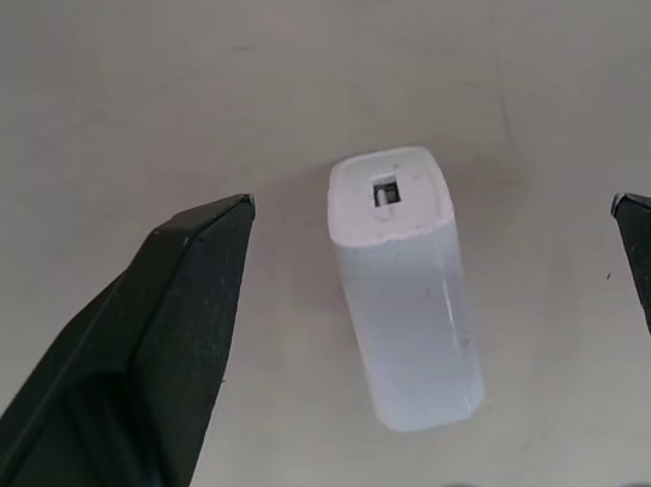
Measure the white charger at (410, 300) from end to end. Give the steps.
Actual size: about 5.5 cm
Opposite edges: (375, 152), (440, 425)
Size in the image = sqrt((440 - 375)^2 + (425 - 152)^2) = 281 px
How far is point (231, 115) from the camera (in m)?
0.111
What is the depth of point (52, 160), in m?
0.111
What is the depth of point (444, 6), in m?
0.105
